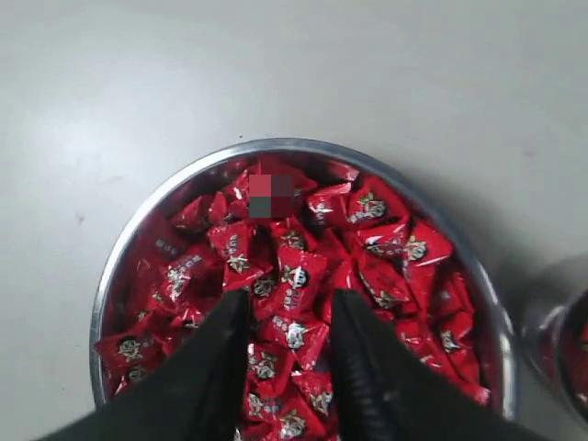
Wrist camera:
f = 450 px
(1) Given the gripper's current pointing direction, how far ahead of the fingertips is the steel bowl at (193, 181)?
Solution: Roughly 161 mm.
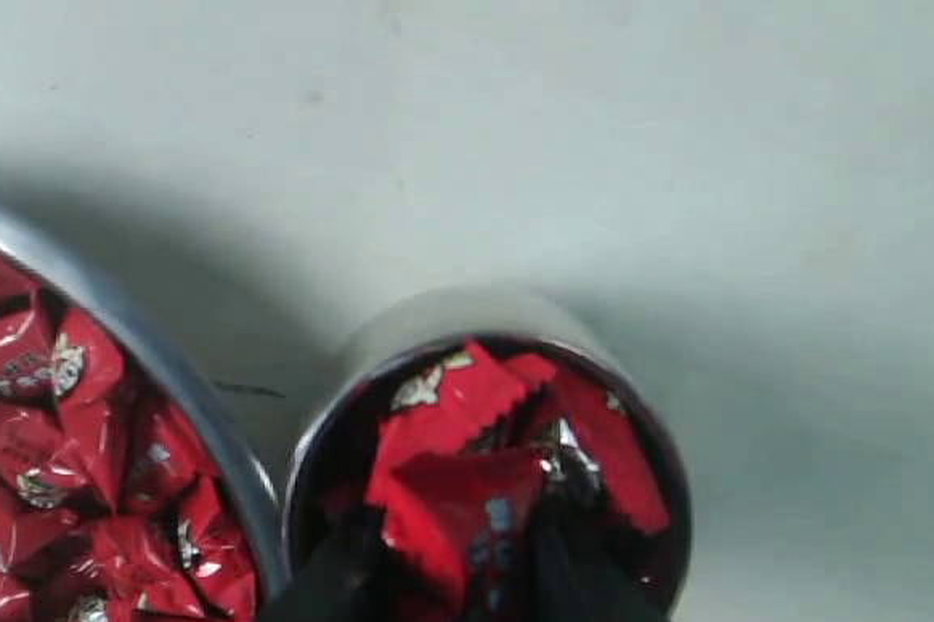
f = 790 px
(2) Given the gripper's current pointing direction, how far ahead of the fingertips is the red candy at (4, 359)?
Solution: Roughly 66 mm.
